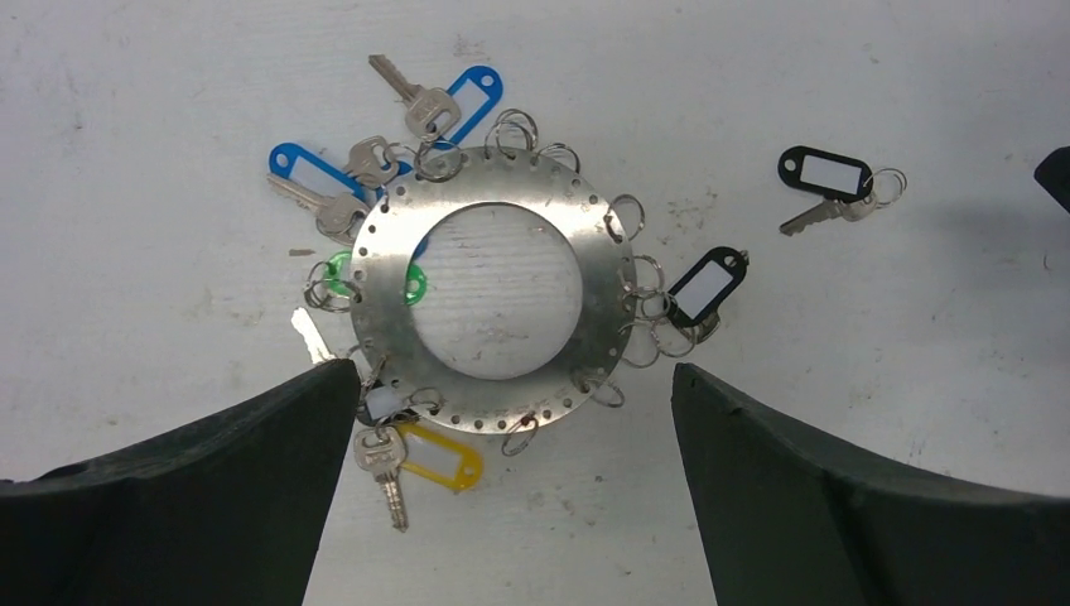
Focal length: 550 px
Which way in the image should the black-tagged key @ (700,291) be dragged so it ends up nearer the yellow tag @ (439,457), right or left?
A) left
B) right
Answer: A
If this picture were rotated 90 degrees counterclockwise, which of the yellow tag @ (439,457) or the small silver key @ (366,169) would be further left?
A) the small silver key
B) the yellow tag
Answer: A
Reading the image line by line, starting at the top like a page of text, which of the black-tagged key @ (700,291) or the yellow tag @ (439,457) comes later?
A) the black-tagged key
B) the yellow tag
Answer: B
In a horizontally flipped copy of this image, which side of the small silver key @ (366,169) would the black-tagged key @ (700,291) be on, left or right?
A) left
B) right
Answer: A
